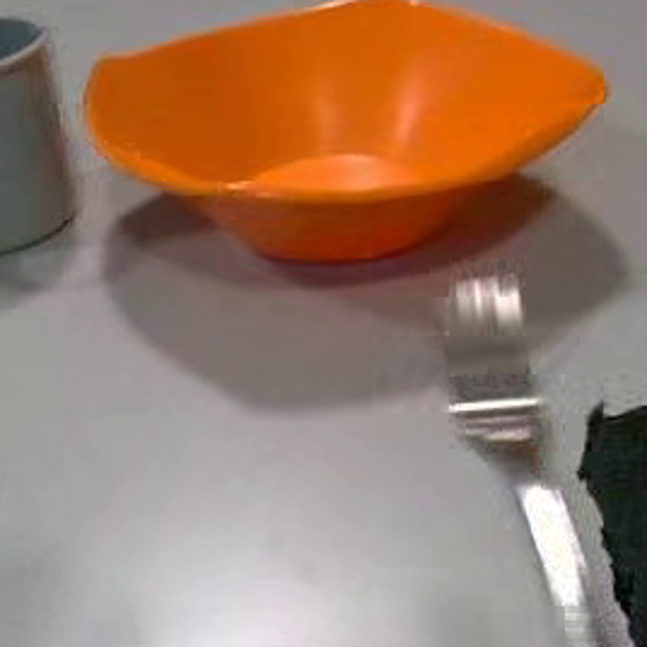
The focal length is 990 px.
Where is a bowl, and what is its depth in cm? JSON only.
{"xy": [327, 131], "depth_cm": 43.4}
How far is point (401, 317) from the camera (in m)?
0.34
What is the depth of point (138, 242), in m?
0.40
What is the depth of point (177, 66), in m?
0.42
